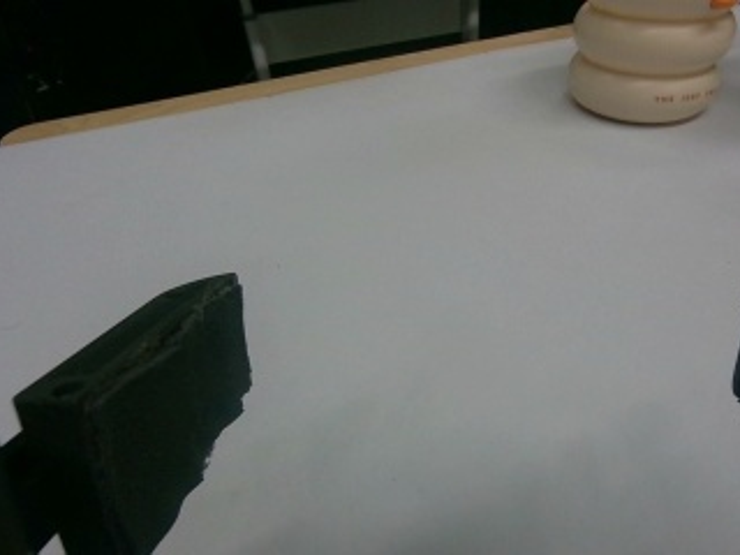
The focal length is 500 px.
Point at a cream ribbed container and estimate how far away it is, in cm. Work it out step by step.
Position in the image: (653, 42)
Opposite edges: (572, 61), (718, 61)
Size in pixels = 718 − 572 = 146 px
Physical size ≈ 9.2 cm
Depth = focal length × physical size ÷ size in pixels = 500 × 9.2 ÷ 146 = 31.5 cm
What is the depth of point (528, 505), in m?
0.150
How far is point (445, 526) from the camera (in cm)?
14.6
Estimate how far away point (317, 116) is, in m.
0.365
